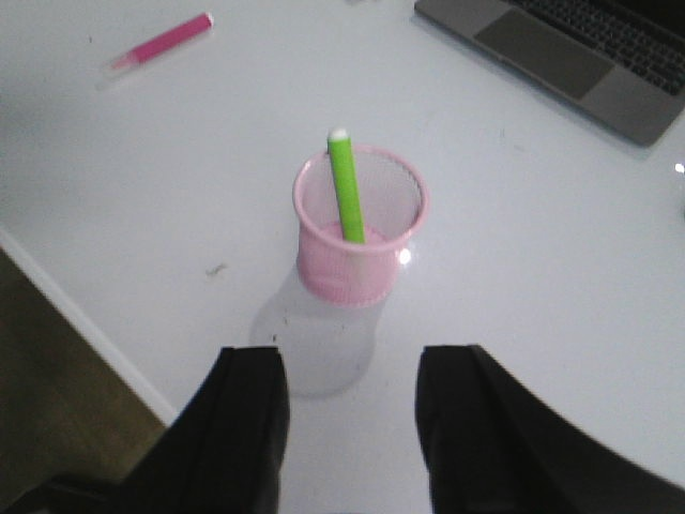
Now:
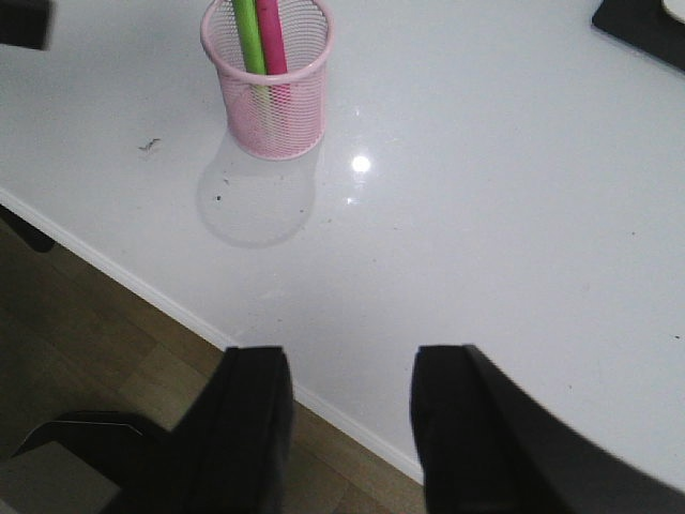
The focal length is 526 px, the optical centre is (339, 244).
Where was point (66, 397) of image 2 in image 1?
[67, 458]
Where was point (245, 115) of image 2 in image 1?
[319, 266]
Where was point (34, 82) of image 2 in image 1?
[118, 187]
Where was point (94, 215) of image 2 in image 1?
[147, 337]
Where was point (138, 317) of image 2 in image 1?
hidden
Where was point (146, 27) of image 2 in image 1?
[234, 148]
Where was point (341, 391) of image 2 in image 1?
out of view
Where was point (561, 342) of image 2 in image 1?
out of view
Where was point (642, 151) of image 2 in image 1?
out of view
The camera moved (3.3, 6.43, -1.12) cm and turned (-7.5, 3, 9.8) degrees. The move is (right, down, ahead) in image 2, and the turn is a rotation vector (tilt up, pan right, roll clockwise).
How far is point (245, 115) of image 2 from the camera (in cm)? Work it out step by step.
In image 1: (319, 266)
Lens distortion: small
Without the rotation = (319, 266) rotated by (7.5, -3, -9.8) degrees = (290, 203)
Disparity in y = 203 − 115 = 88 px
Pixels from centre = 203 − 244 = -41 px
Depth = (focal length × move down − pixels from centre × move ahead) ÷ disparity = (526 × 6.43 − (-41) × (-1.12)) ÷ 88 = (3382.18 − 45.92) ÷ 88 = 3336.26 ÷ 88 = 37.9 cm
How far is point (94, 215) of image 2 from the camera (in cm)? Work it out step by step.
In image 1: (147, 337)
Lens distortion: small
Without the rotation = (147, 337) rotated by (7.5, -3, -9.8) degrees = (132, 302)
Disparity in y = 302 − 215 = 87 px
Pixels from centre = 302 − 244 = 58 px
Depth = (focal length × move down − pixels from centre × move ahead) ÷ disparity = (526 × 6.43 − 58 × (-1.12)) ÷ 87 = (3382.18 − (-64.96)) ÷ 87 = 3447.14 ÷ 87 = 39.6 cm
